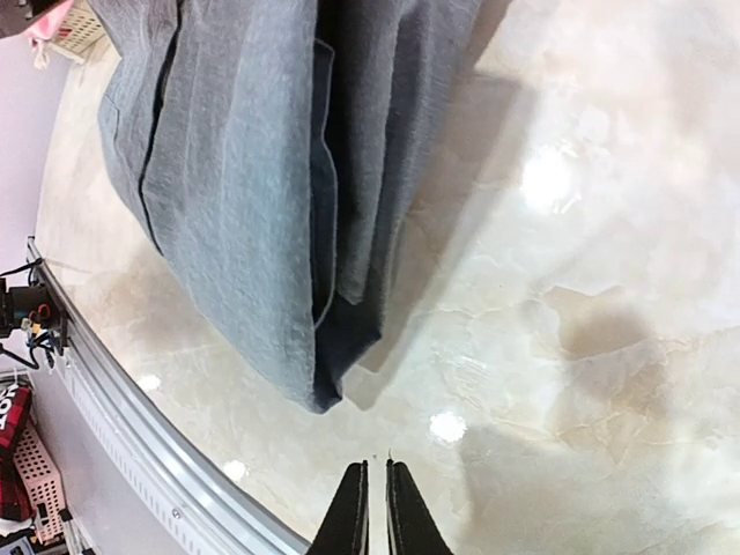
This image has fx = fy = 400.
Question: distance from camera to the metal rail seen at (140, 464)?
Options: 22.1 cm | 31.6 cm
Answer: 31.6 cm

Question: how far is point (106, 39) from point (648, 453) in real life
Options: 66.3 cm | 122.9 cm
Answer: 66.3 cm

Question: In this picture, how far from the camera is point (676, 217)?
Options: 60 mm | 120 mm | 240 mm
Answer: 120 mm

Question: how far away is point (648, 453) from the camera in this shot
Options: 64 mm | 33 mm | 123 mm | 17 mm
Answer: 123 mm

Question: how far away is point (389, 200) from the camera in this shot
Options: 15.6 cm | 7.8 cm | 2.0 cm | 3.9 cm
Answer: 15.6 cm

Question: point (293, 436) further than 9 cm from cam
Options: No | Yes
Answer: Yes

